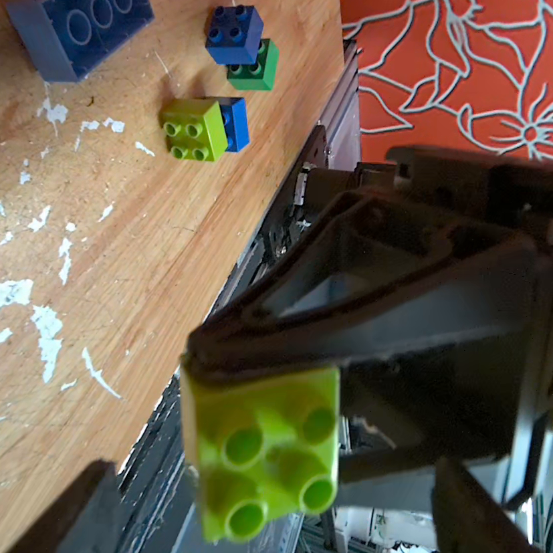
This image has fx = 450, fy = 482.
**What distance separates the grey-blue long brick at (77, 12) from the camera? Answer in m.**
0.189 m, roughly.

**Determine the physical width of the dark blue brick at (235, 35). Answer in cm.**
Close to 3.9 cm.

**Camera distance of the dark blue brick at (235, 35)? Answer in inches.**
Roughly 12.2 in from the viewpoint.

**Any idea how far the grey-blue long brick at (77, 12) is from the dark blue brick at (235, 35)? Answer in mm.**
Close to 138 mm.

